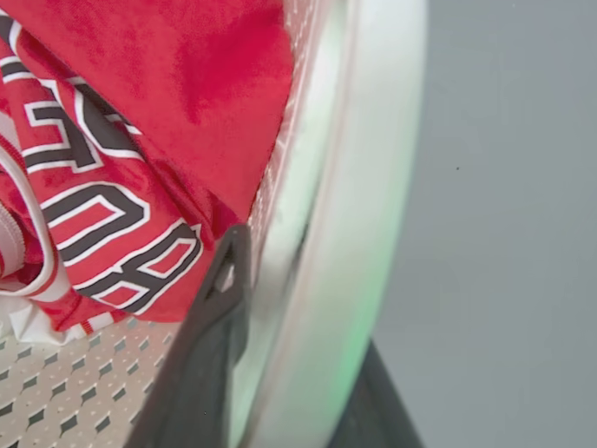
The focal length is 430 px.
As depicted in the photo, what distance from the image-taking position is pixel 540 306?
1.185 feet

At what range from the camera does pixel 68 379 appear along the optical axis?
0.17 metres

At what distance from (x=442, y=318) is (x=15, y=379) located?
0.30m

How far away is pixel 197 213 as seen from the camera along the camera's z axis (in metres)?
0.17

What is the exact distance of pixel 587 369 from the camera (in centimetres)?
36.6

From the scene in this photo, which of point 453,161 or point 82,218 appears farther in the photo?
point 453,161

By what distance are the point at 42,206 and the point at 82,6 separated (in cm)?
7.8

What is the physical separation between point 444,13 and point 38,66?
0.989 ft

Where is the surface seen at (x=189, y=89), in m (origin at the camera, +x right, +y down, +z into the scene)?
(-0.042, -0.052, 0.161)

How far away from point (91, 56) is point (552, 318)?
37.9 centimetres

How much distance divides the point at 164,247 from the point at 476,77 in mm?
291

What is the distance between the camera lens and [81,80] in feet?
0.51

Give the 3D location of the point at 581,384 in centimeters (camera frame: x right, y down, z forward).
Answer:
(23.2, 13.2, 36.7)

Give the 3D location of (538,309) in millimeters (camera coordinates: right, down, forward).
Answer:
(194, 69, 361)

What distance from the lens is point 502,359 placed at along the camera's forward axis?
36.1 centimetres

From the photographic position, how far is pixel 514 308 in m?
0.36

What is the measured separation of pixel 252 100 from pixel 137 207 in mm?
61

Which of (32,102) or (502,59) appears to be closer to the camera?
(32,102)

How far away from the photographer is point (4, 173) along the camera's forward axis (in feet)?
0.53

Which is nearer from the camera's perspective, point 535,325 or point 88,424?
point 88,424

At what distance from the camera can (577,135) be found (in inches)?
13.79
